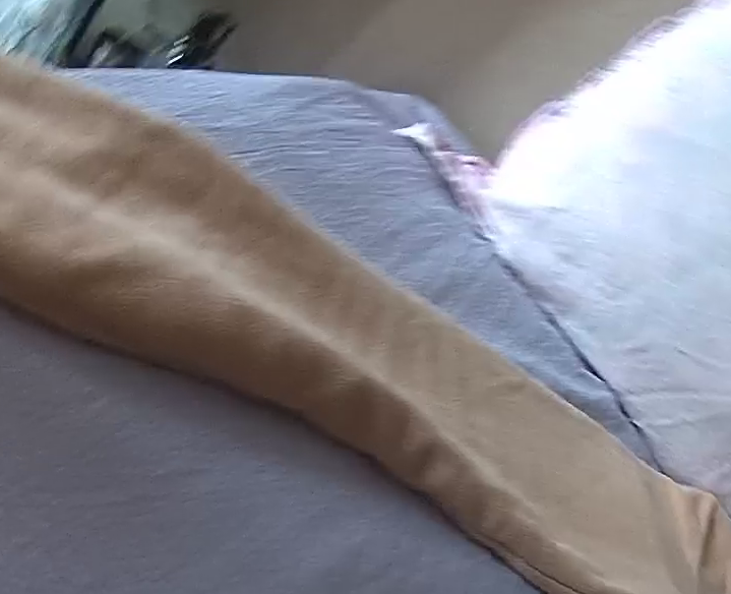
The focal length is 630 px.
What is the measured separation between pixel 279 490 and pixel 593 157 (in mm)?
315

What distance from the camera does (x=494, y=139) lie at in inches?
22.12

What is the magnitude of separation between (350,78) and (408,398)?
0.477 meters

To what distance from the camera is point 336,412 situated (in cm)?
19.2

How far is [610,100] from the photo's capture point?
39.6cm

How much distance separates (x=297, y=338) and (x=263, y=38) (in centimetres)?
54.1

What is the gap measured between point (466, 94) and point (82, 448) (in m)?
0.509

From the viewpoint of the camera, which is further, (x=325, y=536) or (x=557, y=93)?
(x=557, y=93)

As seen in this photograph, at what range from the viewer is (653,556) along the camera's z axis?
269 millimetres

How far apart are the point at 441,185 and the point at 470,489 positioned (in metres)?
0.254

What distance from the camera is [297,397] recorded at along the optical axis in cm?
18.7

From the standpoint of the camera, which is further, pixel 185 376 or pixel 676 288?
pixel 676 288

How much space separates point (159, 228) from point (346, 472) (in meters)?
0.095

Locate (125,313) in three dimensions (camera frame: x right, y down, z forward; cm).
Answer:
(-6.3, 0.2, 15.8)

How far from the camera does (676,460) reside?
0.371 metres

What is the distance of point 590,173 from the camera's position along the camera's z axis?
386 mm

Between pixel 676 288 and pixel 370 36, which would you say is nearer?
pixel 676 288

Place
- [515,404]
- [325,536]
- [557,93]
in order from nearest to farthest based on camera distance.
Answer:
[325,536]
[515,404]
[557,93]

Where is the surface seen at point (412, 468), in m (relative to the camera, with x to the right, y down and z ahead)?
(0.015, 0.057, 0.205)

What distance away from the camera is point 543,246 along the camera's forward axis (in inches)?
15.54

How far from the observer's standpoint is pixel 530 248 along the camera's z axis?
399 mm

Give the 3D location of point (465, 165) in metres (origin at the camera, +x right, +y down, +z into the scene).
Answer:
(0.070, -0.099, 0.459)

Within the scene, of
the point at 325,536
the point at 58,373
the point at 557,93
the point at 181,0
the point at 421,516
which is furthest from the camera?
the point at 181,0
